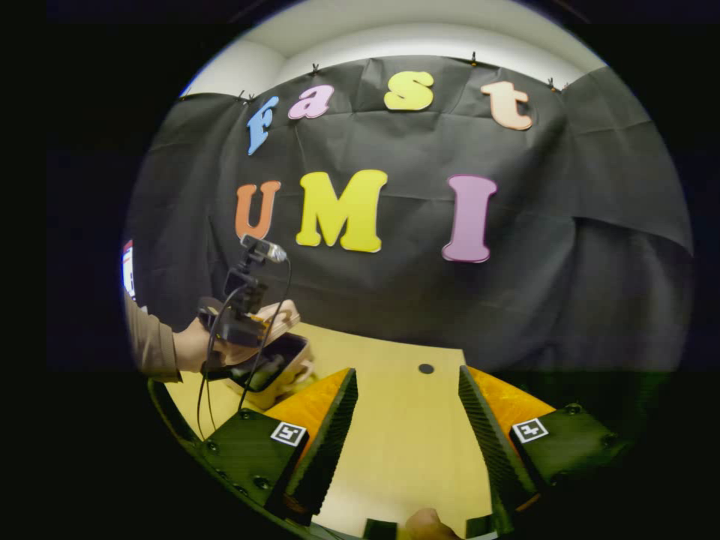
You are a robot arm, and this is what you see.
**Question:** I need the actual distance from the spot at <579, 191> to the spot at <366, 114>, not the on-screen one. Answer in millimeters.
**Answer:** 853 mm

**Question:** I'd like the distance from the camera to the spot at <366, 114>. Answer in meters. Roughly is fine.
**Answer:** 0.76 m

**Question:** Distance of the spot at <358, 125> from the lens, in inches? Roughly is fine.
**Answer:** 31 in

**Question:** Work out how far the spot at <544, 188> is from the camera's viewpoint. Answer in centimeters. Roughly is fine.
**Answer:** 63 cm

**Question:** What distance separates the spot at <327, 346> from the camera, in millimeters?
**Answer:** 840 mm

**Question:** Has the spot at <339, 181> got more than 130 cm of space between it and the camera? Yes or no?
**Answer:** no

